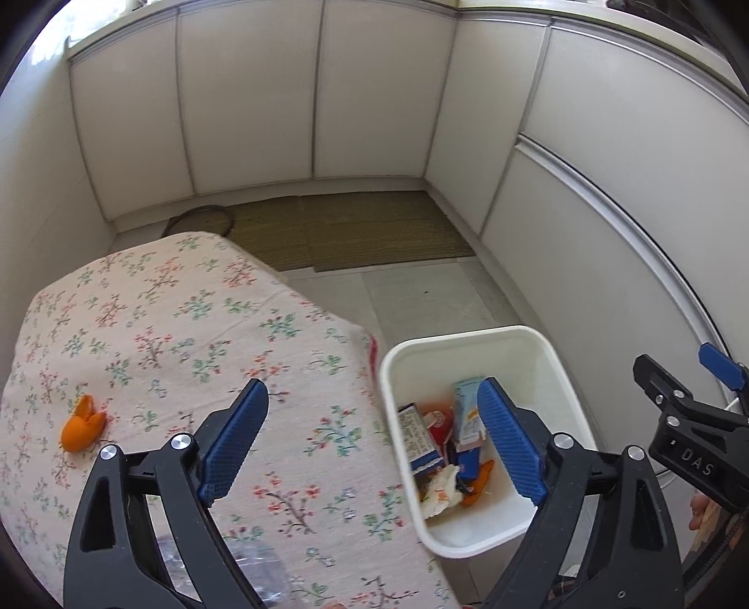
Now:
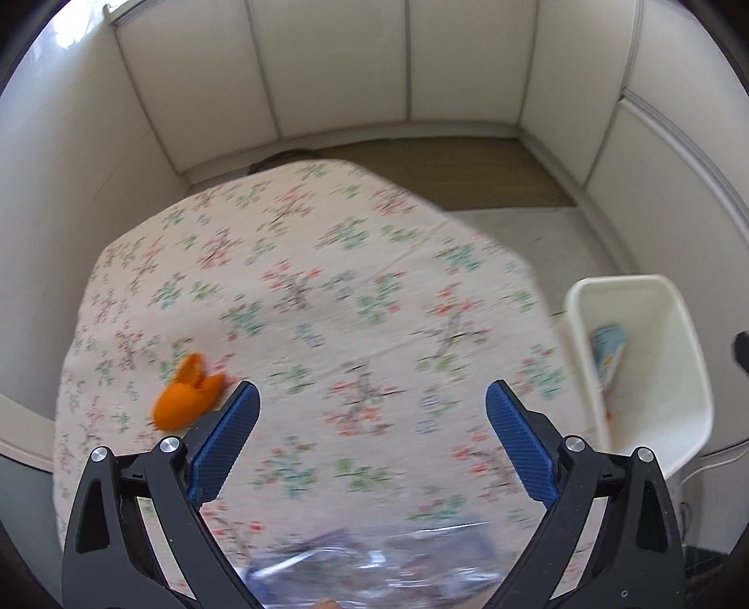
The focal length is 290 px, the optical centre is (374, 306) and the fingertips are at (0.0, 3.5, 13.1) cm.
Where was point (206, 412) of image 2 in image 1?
[95, 440]
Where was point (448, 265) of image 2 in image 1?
[270, 333]
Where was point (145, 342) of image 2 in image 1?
[59, 382]
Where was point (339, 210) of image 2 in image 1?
[198, 282]
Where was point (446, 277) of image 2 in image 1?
[266, 344]
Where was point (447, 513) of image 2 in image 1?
[251, 539]
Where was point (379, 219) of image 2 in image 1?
[225, 291]
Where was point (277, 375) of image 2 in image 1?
[137, 416]
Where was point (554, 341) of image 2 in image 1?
[355, 403]
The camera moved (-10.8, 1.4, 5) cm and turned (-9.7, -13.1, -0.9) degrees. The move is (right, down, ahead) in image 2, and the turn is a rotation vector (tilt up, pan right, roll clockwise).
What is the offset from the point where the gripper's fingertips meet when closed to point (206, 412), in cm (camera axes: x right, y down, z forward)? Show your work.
Match in image 1: (95, 440)
Lens distortion: too large to triangulate
Depth ≈ 19.5 cm
Right of the camera ≈ -13.6 cm
Down from the camera ≈ 8.6 cm
From the fingertips = (right, down, depth) − fingertips = (-13.6, 8.6, 19.5) − (0.0, 3.5, 13.1) = (-13.6, 5.1, 6.4) cm
Would the fingertips close on that exact spot? no
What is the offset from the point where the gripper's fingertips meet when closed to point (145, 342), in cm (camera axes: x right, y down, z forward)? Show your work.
Match in image 1: (59, 382)
Lens distortion: too large to triangulate
Depth ≈ 22.4 cm
Right of the camera ≈ -23.2 cm
Down from the camera ≈ 3.6 cm
From the fingertips = (right, down, depth) − fingertips = (-23.2, 3.6, 22.4) − (0.0, 3.5, 13.1) = (-23.2, 0.1, 9.3) cm
Would the fingertips close on that exact spot? no
